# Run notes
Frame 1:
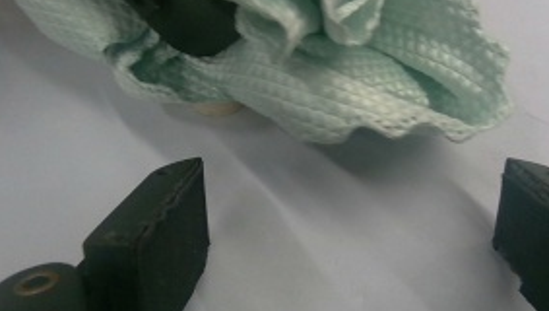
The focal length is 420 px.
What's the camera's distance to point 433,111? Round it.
The depth is 0.08 meters.

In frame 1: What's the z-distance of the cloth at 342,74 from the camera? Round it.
The camera is 0.09 meters from the cloth at 342,74.

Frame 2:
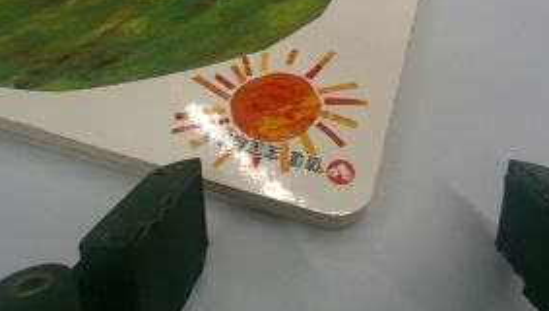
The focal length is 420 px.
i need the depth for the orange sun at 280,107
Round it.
I'd say 0.11 meters.

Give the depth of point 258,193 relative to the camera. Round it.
I'd say 0.10 meters.

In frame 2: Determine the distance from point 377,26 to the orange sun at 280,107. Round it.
I'd say 0.04 meters.

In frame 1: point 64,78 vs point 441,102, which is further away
Point 64,78.

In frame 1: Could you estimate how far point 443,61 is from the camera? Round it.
I'd estimate 0.08 meters.

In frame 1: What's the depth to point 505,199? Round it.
Around 0.08 meters.

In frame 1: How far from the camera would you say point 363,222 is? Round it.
The camera is 0.10 meters from point 363,222.

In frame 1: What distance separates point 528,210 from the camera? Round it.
That's 0.07 meters.

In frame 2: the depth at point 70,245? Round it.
It's 0.11 meters away.

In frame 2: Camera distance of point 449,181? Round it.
Approximately 0.11 meters.

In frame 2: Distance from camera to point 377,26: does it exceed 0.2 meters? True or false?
false

